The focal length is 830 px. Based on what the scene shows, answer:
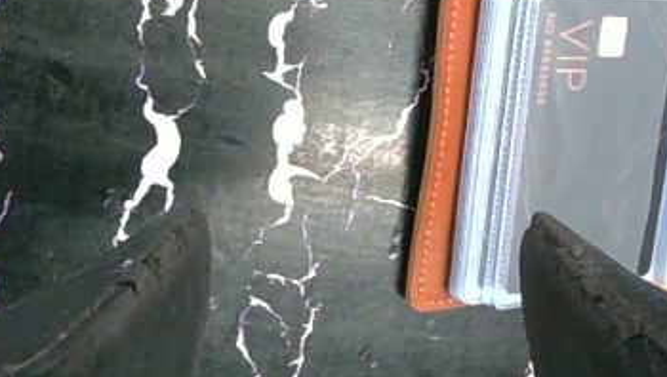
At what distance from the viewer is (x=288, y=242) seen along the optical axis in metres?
0.232

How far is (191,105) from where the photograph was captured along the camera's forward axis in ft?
0.702

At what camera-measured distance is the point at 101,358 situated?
0.096 metres

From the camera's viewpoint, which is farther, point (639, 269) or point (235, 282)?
point (639, 269)

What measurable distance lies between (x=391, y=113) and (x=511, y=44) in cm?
3.8

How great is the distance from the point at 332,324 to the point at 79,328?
6.09 inches

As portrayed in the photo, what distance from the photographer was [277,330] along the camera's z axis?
0.786ft

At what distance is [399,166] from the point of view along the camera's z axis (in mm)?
234

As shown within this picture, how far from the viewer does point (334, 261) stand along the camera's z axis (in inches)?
9.36

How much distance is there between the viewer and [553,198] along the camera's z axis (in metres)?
0.233

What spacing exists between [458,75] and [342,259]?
0.062 metres

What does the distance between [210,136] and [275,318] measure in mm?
57

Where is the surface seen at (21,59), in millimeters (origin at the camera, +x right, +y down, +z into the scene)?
(-75, -31, 200)

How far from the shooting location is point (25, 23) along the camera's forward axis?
0.648 ft

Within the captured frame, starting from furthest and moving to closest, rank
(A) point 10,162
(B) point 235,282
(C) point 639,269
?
(C) point 639,269
(B) point 235,282
(A) point 10,162

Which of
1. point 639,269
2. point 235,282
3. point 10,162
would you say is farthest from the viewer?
point 639,269

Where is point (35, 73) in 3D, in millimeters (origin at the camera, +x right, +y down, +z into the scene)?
(-72, -28, 202)

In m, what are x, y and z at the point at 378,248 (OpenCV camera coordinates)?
(0.013, 0.017, 0.240)

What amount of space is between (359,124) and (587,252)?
11.4 cm

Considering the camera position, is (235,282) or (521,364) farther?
(521,364)

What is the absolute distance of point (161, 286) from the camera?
119 mm
